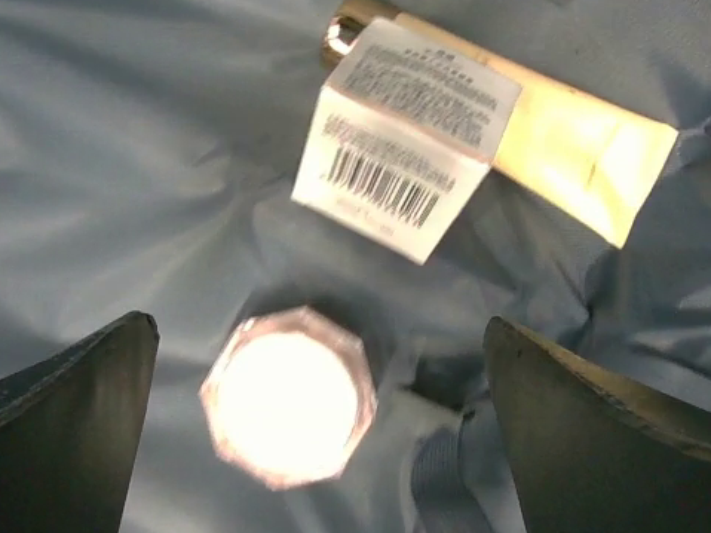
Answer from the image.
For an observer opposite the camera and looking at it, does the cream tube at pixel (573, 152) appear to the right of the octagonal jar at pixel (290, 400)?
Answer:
no
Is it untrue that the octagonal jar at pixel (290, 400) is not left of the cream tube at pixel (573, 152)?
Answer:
yes
